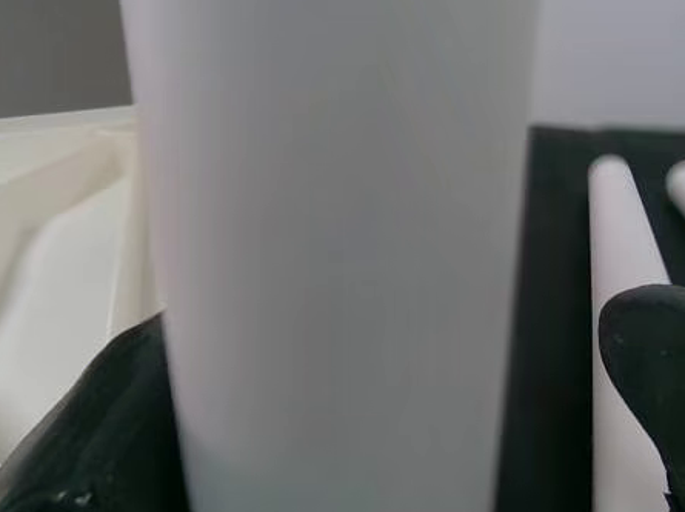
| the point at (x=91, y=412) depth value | 0.068 metres |
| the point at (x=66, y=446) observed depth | 0.065 metres |
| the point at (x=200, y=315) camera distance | 0.063 metres |
